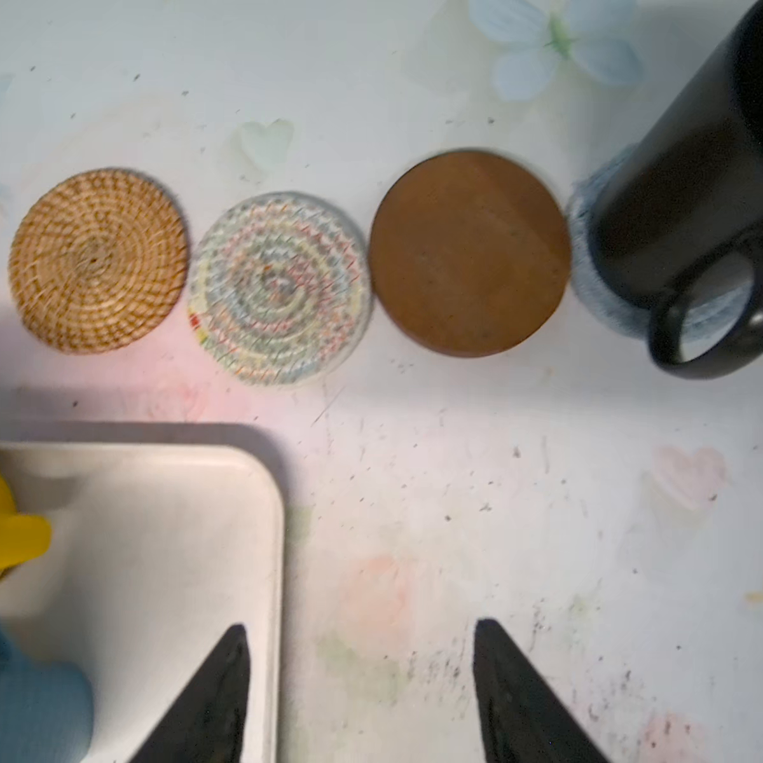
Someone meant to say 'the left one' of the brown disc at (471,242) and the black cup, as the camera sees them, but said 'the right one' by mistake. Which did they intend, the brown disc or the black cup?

The brown disc.

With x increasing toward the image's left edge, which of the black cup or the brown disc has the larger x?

The brown disc.

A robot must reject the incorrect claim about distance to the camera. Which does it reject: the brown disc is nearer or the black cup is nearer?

The brown disc is nearer.

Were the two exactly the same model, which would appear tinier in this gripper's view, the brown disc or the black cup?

The brown disc.

